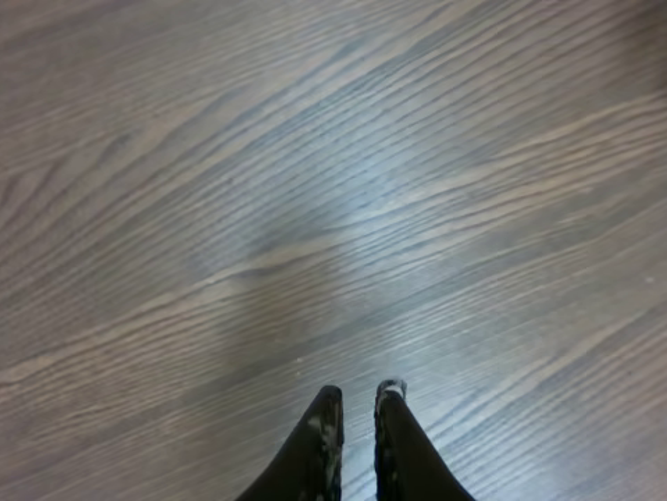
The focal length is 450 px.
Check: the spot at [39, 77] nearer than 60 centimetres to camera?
yes
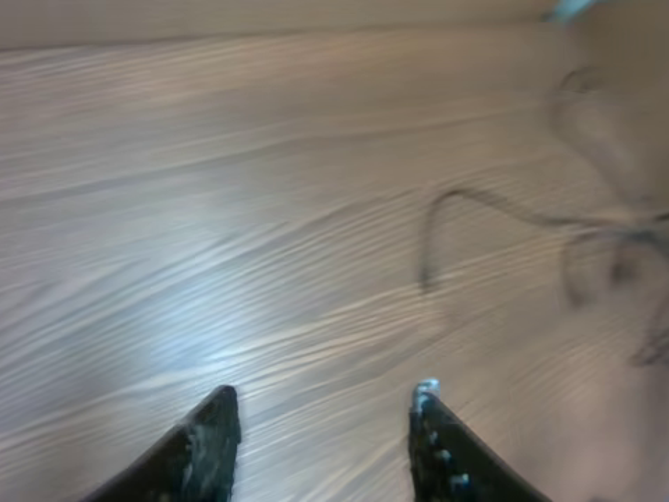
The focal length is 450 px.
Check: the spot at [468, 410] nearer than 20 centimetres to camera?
no
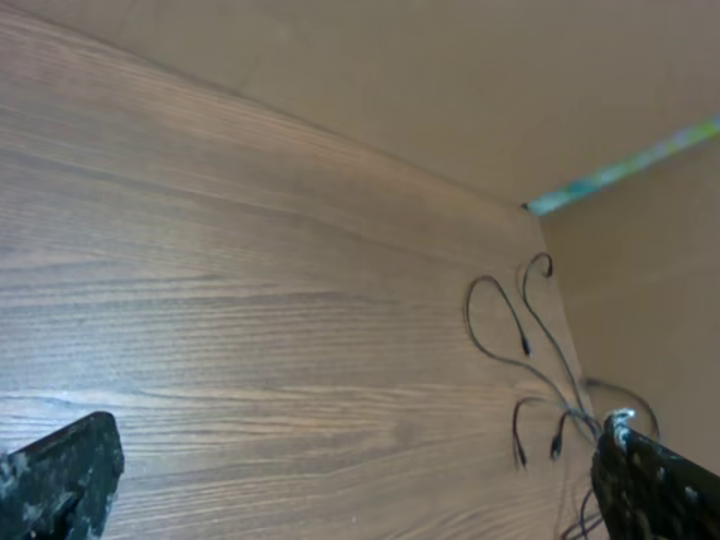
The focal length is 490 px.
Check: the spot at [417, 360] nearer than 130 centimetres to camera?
yes
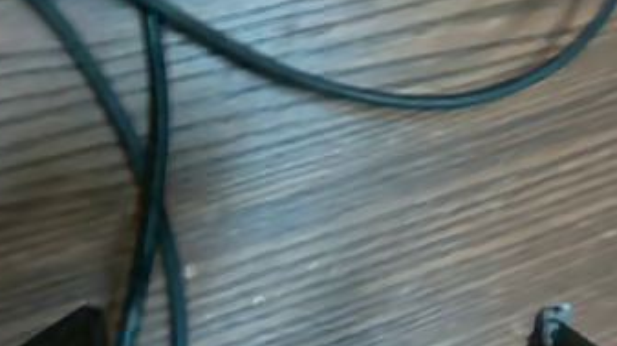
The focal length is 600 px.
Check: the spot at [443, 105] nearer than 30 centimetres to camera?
yes
